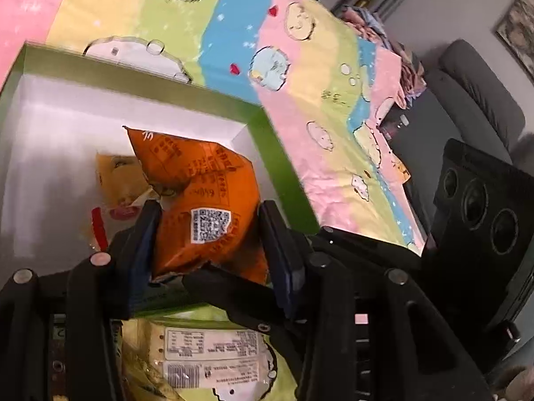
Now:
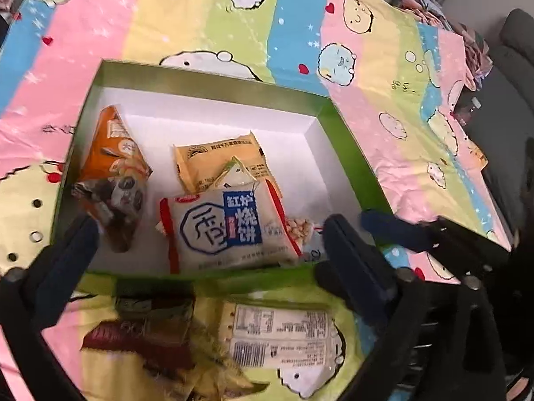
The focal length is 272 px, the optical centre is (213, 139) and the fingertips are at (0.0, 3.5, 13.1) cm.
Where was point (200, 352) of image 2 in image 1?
[137, 382]
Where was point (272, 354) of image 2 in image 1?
[206, 375]
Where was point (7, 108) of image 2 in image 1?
out of view
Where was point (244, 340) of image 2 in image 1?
[177, 363]
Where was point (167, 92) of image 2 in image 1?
[90, 84]
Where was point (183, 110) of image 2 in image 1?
[107, 106]
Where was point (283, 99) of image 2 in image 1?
[214, 104]
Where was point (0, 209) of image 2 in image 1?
out of view
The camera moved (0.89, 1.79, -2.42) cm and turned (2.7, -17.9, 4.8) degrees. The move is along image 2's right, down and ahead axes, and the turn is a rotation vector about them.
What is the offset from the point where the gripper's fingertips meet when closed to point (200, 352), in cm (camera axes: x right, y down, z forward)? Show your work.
Match in image 1: (137, 382)
Lens distortion: too large to triangulate
Depth ≈ 12.5 cm
Right of the camera ≈ -0.8 cm
Down from the camera ≈ 12.6 cm
Offset = (right, down, depth) - fingertips = (-0.8, 12.6, 12.5) - (0.0, 3.5, 13.1) = (-0.8, 9.1, -0.6) cm
Between the fingers? no
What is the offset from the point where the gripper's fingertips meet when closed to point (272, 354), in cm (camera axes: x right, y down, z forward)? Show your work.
Match in image 1: (206, 375)
Lens distortion: too large to triangulate
Depth ≈ 15.3 cm
Right of the camera ≈ 4.4 cm
Down from the camera ≈ 16.1 cm
Offset = (right, down, depth) - fingertips = (4.4, 16.1, 15.3) - (0.0, 3.5, 13.1) = (4.4, 12.6, 2.2) cm
Between the fingers? no
